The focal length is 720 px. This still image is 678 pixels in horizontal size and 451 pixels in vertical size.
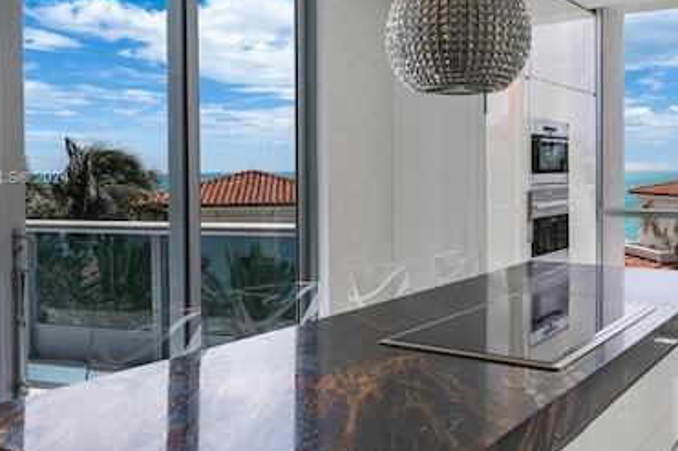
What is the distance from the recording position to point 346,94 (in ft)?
14.1

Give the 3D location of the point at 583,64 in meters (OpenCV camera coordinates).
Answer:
(1.94, -1.28, 5.49)

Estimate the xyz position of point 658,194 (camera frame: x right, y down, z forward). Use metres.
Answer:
(2.72, -0.26, 5.88)

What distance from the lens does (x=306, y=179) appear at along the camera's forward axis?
14.1 ft

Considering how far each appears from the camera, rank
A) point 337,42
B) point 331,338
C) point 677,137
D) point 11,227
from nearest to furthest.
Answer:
point 331,338, point 11,227, point 337,42, point 677,137

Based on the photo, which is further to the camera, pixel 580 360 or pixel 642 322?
pixel 642 322

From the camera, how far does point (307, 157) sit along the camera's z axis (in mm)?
4292

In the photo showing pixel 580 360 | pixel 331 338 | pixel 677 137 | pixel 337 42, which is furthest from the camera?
pixel 677 137

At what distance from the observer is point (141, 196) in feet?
11.2

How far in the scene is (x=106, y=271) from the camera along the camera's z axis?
3258 mm

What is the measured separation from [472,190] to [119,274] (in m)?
2.07

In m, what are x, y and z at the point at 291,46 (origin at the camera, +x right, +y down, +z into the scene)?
(-0.27, -1.04, 4.19)

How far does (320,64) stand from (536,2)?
1681 millimetres

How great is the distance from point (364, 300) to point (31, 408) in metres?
2.33

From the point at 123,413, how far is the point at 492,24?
1.31m

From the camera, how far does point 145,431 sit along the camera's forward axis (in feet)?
4.23

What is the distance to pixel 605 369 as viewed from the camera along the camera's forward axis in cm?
159

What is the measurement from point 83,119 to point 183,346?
1042 millimetres

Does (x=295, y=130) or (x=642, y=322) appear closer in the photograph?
(x=642, y=322)

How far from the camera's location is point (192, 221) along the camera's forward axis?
3.62 meters

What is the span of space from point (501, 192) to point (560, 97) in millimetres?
1137

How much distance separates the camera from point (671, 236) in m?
5.83

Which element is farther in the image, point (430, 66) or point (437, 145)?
point (437, 145)
